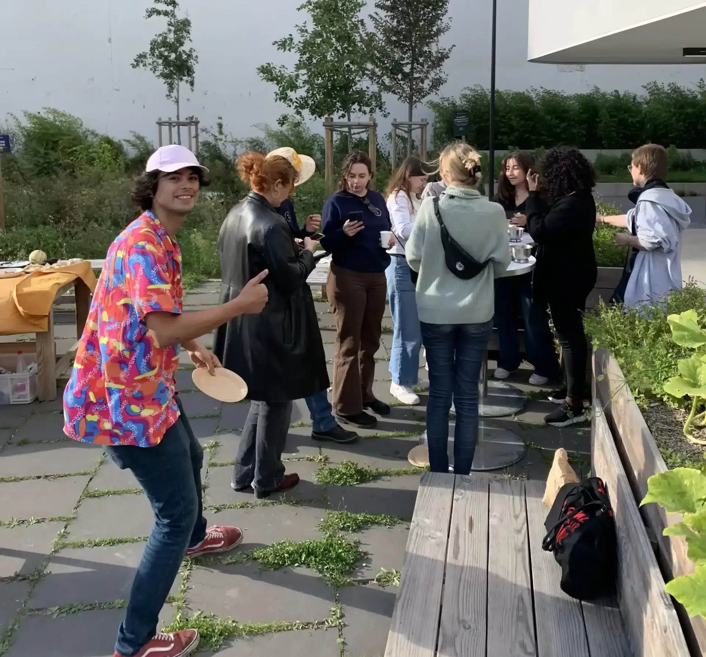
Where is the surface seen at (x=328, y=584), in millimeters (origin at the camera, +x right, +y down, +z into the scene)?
(-96, 1020, 2947)

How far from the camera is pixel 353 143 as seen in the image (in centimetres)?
1345

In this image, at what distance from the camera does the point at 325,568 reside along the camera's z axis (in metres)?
3.04

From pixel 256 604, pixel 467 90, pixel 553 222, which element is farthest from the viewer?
pixel 467 90

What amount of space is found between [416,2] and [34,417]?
11.0 m

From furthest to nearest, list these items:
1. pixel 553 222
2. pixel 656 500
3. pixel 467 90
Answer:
pixel 467 90 > pixel 553 222 > pixel 656 500

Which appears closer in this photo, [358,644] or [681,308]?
[358,644]

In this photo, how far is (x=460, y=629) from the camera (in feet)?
7.27

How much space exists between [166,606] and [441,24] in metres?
13.5

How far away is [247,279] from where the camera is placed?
3.29m

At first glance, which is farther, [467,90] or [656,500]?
[467,90]

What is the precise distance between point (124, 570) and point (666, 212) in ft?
11.4

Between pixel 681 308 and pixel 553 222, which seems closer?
pixel 681 308

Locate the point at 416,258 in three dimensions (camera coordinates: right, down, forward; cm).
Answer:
(30, -33, 350)

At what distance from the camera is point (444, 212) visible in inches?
132

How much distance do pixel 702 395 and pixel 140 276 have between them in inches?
65.3

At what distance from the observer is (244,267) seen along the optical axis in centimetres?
328

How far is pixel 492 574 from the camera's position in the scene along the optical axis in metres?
2.50

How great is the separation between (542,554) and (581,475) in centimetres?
136

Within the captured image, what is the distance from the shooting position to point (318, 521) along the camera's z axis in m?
3.45

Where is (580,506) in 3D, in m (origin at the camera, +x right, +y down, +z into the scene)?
(0.77, 0.60, 2.50)

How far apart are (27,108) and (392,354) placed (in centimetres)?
1247

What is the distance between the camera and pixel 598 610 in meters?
2.30
